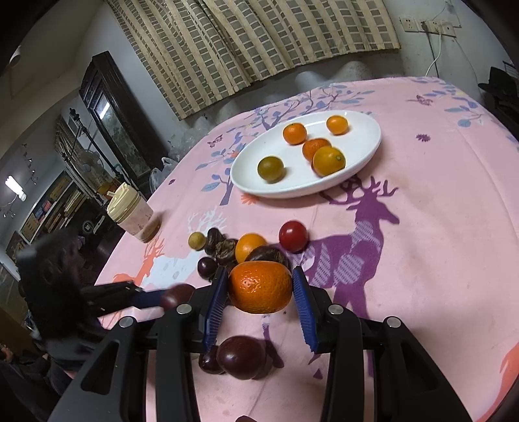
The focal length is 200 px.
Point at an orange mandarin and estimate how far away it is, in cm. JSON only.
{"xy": [261, 286], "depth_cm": 11.0}
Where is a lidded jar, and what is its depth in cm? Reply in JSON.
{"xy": [133, 215], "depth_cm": 34.3}
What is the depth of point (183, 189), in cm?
46.3
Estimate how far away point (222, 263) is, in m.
0.224
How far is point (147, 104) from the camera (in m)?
1.234
